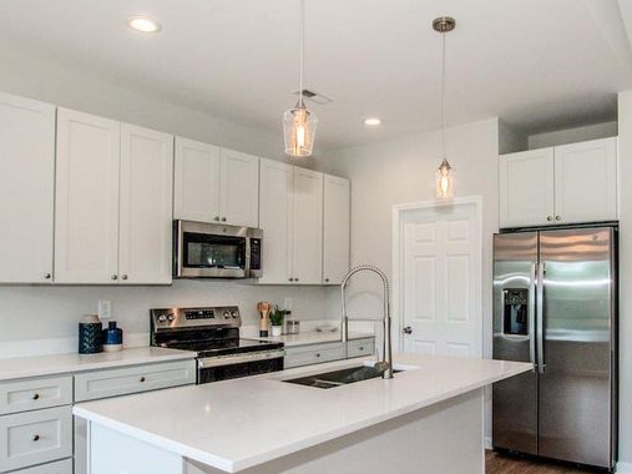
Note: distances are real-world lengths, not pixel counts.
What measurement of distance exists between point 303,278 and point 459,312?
1.37m

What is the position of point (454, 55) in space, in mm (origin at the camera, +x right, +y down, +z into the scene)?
(809, -1046, 3196)

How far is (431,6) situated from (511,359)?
247 centimetres

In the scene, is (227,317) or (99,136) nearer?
(99,136)

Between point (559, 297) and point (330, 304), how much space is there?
7.56 ft

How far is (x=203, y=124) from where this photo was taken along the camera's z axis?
453cm

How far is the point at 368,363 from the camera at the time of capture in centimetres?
292

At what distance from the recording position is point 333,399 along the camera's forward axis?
6.83 feet

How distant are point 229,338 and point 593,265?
106 inches

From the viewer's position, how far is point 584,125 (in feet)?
14.4

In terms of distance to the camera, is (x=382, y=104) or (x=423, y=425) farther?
(x=382, y=104)

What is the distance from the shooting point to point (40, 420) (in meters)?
2.94

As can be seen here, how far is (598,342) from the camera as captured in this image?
3471 millimetres

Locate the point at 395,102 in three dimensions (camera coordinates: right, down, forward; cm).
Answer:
(59, -97, 404)

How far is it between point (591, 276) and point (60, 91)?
361cm

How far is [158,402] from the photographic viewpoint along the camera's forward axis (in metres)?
2.09

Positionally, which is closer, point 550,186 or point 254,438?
point 254,438

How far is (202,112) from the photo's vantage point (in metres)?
4.50

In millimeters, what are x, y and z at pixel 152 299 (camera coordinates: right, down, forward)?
(-1138, 457, 4087)

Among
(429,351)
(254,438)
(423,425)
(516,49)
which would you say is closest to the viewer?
(254,438)

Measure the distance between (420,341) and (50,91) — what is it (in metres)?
3.25

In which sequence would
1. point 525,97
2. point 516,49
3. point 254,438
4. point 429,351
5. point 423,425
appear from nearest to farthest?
point 254,438
point 423,425
point 516,49
point 525,97
point 429,351

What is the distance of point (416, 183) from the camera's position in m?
4.80
